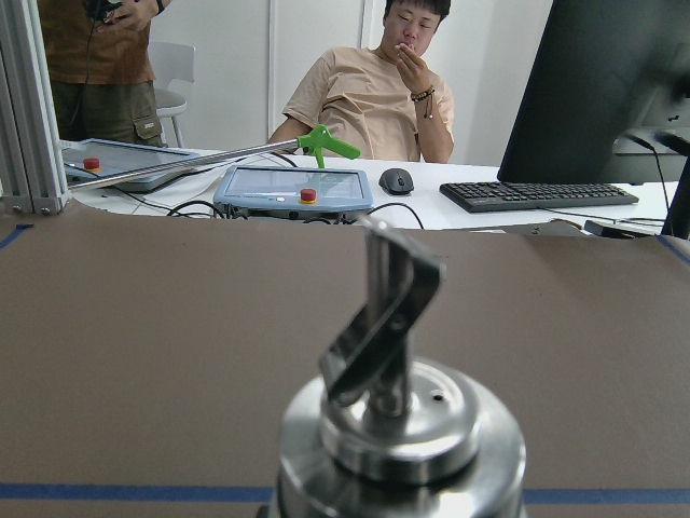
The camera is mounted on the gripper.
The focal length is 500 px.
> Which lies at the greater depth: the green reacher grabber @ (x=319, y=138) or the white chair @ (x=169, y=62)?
The white chair
